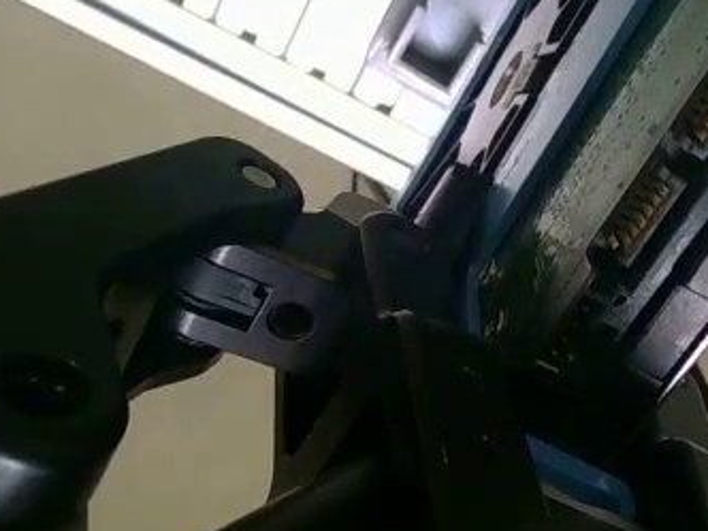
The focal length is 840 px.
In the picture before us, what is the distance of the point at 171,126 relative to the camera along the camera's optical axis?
1.33 m

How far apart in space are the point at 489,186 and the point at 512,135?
0.01 meters

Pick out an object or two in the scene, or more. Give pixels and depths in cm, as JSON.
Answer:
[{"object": "disk", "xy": [698, 69], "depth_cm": 9.6}]

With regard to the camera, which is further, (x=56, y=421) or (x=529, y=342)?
(x=529, y=342)

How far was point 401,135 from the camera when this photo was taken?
0.48 meters

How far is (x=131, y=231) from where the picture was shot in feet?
0.30

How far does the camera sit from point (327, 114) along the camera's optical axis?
477 mm

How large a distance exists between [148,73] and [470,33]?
943 millimetres

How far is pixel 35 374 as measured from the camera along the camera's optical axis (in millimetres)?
73

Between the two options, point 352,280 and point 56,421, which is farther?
point 352,280

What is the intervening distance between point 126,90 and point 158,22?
88.6 centimetres

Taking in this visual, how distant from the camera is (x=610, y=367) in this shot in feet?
0.34

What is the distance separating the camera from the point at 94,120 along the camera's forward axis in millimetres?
1336

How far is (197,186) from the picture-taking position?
103mm

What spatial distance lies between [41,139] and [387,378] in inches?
53.74

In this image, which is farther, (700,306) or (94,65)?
(94,65)

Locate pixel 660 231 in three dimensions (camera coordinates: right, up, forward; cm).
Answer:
(3.7, 0.4, 9.8)

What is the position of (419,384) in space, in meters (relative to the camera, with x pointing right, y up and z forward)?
(0.007, -0.012, 0.084)
